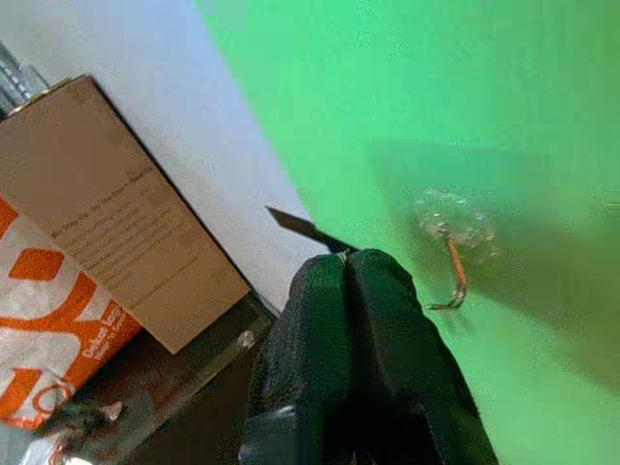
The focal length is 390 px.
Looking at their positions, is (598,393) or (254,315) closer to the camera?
(598,393)

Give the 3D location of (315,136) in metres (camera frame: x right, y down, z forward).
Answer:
(0.002, -0.032, 0.133)

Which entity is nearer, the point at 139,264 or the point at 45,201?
the point at 45,201

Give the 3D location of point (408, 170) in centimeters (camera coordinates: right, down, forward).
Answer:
(2.6, -1.6, 10.3)

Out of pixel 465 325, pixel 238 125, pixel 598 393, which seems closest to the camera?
pixel 598 393

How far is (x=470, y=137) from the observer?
80 millimetres

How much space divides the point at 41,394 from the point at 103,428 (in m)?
0.152

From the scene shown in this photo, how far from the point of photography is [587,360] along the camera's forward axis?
0.095 metres

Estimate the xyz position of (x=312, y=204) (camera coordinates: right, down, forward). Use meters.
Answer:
(0.001, -0.012, 0.179)

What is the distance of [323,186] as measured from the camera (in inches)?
6.11

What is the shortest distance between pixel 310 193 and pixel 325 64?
74 mm

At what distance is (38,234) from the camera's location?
0.578 m

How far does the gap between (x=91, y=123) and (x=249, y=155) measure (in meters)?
0.370

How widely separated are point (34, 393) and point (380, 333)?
77.7cm

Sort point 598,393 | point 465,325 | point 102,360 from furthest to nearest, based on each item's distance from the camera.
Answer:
1. point 102,360
2. point 465,325
3. point 598,393

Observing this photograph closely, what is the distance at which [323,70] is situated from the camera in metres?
0.105

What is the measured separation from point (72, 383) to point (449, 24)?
775 mm

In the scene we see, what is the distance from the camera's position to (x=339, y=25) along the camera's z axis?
89 millimetres

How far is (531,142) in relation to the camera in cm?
7.1

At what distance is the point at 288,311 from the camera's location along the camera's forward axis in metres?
0.073

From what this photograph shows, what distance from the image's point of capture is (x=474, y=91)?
0.073 metres

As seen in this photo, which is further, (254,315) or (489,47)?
(254,315)

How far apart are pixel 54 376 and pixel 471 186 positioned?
2.462 feet
